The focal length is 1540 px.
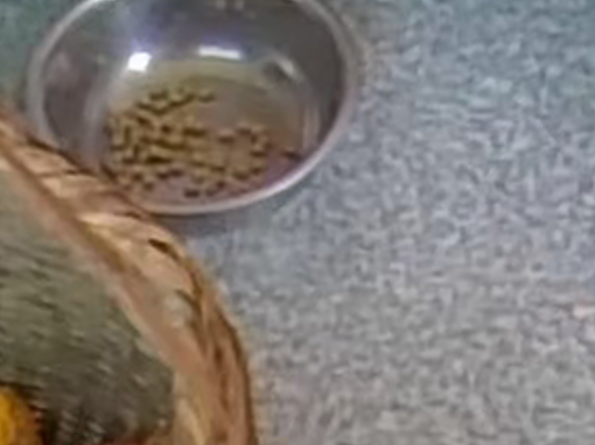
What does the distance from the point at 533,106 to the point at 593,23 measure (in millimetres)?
94

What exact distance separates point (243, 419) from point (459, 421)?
342mm

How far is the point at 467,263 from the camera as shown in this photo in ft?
3.50

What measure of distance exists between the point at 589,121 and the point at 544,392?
0.752 ft

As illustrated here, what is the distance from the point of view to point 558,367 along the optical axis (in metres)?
1.02

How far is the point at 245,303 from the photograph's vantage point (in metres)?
1.05

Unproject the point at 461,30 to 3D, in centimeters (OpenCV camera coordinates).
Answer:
(12.8, -15.1, 119.4)

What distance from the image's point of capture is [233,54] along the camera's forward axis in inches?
45.82

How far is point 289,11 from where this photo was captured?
3.847 ft

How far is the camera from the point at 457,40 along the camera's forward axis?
118.9 cm

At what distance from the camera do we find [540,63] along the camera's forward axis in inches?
46.07

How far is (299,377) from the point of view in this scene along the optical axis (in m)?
1.03

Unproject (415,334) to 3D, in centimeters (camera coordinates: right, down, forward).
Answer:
(8.0, 7.6, 104.4)

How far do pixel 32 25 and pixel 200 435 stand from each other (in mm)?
643

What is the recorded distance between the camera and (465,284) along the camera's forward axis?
1.06 m

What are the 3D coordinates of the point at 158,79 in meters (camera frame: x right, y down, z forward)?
(-0.104, -0.107, 1.154)
